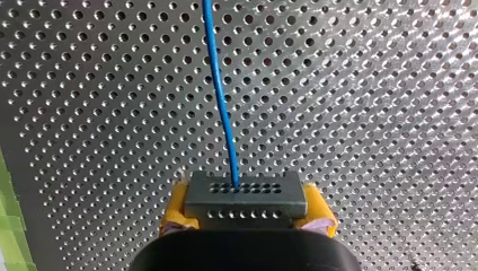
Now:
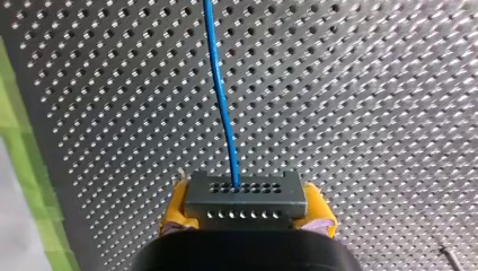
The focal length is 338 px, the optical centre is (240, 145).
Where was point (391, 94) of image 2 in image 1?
[365, 109]
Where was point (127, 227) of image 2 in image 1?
[95, 239]
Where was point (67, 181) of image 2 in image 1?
[32, 188]
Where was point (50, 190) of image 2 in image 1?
[14, 197]
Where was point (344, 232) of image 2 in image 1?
hidden
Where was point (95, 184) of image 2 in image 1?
[62, 192]
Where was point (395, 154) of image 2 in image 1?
[368, 169]
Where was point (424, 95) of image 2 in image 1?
[397, 111]
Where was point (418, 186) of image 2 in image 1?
[392, 202]
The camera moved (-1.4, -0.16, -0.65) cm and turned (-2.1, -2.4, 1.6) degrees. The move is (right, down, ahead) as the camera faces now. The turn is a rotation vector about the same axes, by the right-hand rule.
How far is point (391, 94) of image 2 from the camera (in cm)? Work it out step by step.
In image 1: (365, 109)
Lens distortion: small
With the camera's turn undone = (365, 109) rotated by (2.1, 2.4, -1.6) degrees = (381, 92)
Shift in x = 381 − 391 = -10 px
Pixels from centre = 381 − 240 = 141 px
Depth = (focal length × move right − pixels from centre × move ahead) / shift = (338 × (-1.4) − 141 × (-0.65)) / (-10) = (-473.2 − (-91.65)) / (-10) = -381.55 / (-10) = 38.2 cm
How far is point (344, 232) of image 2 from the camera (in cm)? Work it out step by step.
In image 1: hidden, so can't triangulate
Depth by eye ≈ 48.2 cm
